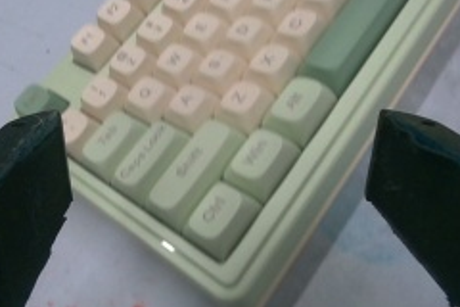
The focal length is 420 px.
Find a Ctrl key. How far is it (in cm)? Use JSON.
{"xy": [223, 215], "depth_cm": 13.0}
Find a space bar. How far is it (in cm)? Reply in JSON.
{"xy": [347, 41], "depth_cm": 14.7}
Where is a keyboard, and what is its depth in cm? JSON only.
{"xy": [252, 45], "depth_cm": 16.3}
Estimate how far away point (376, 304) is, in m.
0.128
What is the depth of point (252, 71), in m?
0.155
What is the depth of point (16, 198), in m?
0.078
